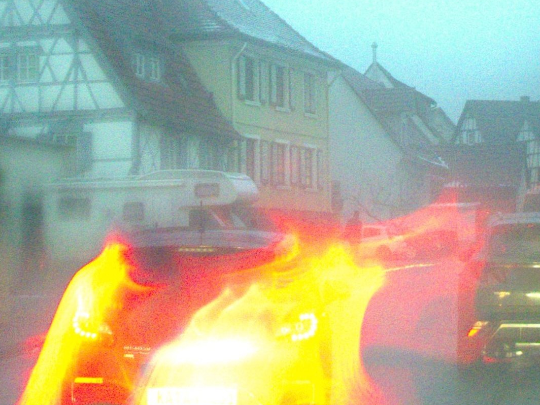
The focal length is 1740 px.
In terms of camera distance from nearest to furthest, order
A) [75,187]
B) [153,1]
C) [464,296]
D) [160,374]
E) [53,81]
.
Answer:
1. [160,374]
2. [464,296]
3. [75,187]
4. [53,81]
5. [153,1]

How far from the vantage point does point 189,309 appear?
966cm

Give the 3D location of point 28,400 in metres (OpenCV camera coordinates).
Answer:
(-1.34, 1.08, 9.60)

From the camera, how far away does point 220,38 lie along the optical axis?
57754mm

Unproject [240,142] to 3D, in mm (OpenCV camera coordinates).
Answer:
(-974, -1974, 57751)

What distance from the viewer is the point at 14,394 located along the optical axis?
9582 mm

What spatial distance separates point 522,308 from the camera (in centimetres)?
1670

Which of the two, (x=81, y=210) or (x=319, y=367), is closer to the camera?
(x=319, y=367)

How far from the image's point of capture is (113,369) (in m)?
9.62

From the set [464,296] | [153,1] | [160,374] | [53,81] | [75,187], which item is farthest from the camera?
[153,1]

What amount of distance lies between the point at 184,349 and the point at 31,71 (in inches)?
1704

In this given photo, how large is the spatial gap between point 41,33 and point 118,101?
3280mm

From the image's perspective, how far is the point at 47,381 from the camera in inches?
373

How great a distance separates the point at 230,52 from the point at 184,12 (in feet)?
6.95

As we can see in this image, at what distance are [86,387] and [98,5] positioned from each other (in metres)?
43.4

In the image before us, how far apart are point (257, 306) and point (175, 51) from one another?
4504 cm

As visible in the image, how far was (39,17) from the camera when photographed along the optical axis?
5190 cm

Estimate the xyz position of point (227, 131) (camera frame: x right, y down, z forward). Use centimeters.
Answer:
(-135, -224, 5508)

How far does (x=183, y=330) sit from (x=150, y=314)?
201 millimetres

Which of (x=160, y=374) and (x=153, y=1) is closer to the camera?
(x=160, y=374)

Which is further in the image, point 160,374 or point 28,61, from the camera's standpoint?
point 28,61

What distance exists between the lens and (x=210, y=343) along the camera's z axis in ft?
31.5

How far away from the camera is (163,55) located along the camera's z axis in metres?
53.8
